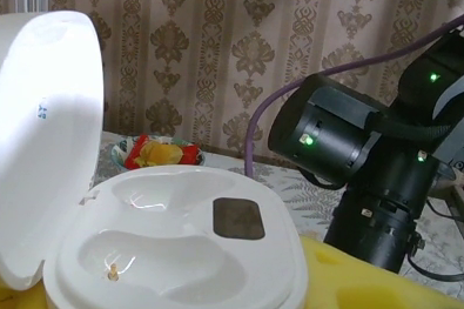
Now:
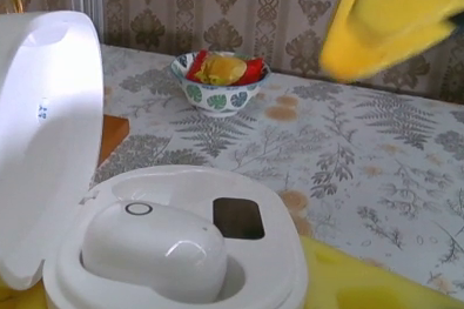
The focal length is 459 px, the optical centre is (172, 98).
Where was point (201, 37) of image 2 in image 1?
[143, 114]
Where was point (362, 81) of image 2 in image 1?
[292, 161]
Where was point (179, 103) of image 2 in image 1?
hidden
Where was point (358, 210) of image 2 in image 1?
hidden
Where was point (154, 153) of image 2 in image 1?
hidden
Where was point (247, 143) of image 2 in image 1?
hidden
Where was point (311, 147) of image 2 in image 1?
hidden
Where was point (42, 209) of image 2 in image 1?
on the gripper
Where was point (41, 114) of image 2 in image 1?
moved
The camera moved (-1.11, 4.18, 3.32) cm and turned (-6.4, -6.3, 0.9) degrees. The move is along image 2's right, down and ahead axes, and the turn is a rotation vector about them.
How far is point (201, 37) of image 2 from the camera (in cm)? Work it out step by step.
In image 1: (143, 114)
Lens distortion: small
Corrected for the turn = (143, 114) rotated by (6.4, 6.3, -0.9) degrees = (193, 63)
Disparity in y = 63 - 37 = 26 px
Pixels from centre = 63 - 98 = -35 px
Depth = (focal length · move down - pixels from centre · move ahead) / disparity = (459 · 4.18 - (-35) · 3.32) / 26 = (1918.62 - (-116.2)) / 26 = 2034.82 / 26 = 78.3 cm
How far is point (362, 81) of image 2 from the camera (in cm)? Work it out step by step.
In image 1: (292, 161)
Lens distortion: small
Corrected for the turn = (292, 161) rotated by (6.4, 6.3, -0.9) degrees = (347, 108)
Disparity in y = 108 - 81 = 27 px
Pixels from centre = 108 - 98 = 10 px
Depth = (focal length · move down - pixels from centre · move ahead) / disparity = (459 · 4.18 - 10 · 3.32) / 27 = (1918.62 - 33.2) / 27 = 1885.42 / 27 = 69.8 cm
